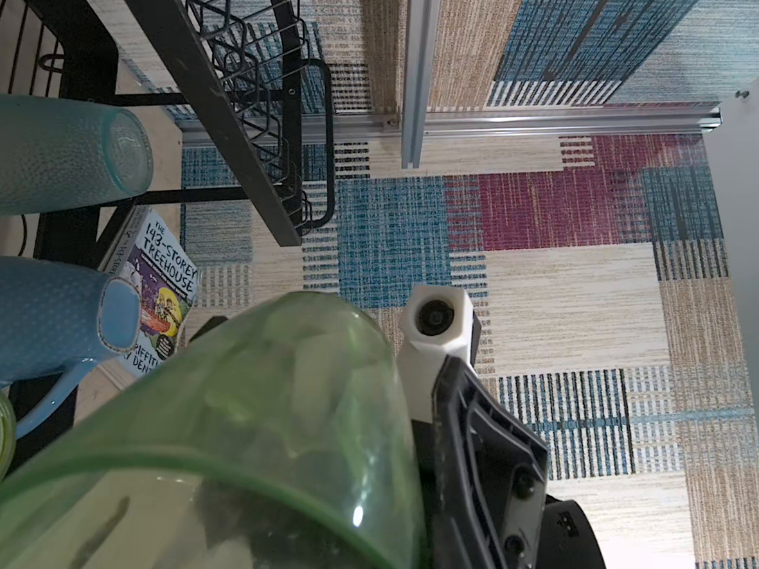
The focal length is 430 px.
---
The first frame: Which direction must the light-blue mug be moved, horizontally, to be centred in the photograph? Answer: Right.
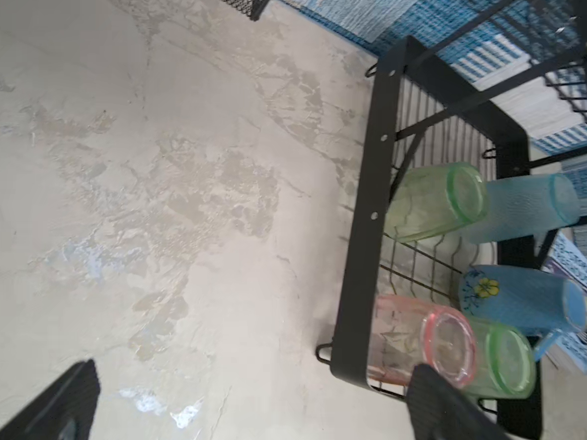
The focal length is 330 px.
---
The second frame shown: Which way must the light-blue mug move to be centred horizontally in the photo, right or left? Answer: Left.
